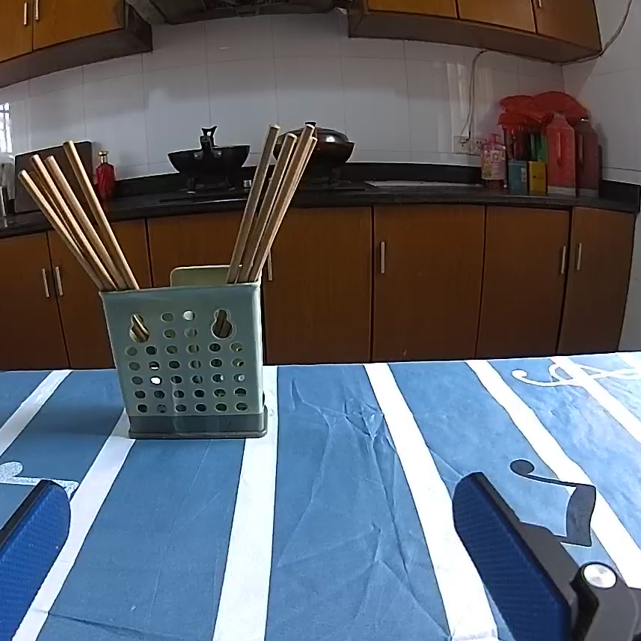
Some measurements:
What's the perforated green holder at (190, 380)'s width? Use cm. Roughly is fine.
Around 13 cm
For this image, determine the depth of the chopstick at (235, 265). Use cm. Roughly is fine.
Around 35 cm
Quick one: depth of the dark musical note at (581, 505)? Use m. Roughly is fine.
Around 0.28 m
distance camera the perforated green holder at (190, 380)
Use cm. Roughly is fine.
Around 40 cm
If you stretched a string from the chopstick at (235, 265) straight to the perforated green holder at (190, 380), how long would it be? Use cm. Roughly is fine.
Around 11 cm
